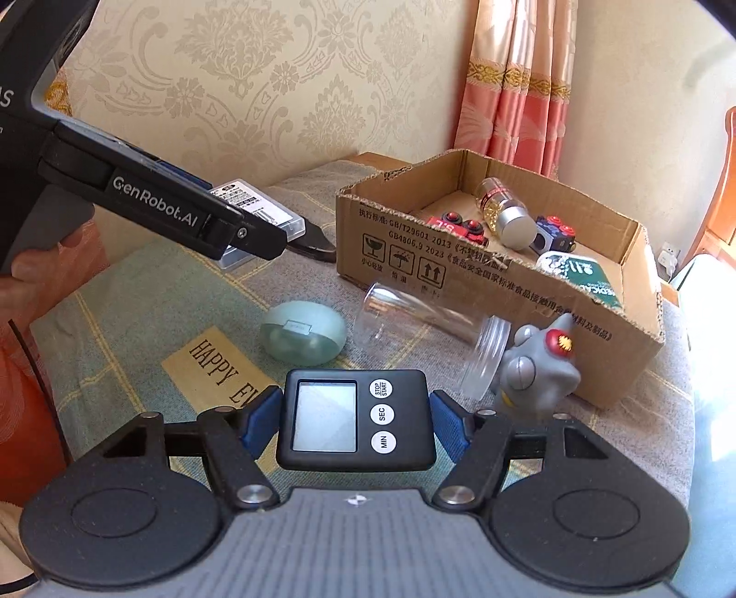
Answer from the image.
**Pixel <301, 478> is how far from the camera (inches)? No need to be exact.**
6

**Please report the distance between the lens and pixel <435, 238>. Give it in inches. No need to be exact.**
8

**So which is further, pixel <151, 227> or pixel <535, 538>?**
pixel <151, 227>

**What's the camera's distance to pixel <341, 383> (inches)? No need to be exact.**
5

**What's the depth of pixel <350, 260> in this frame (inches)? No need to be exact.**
11

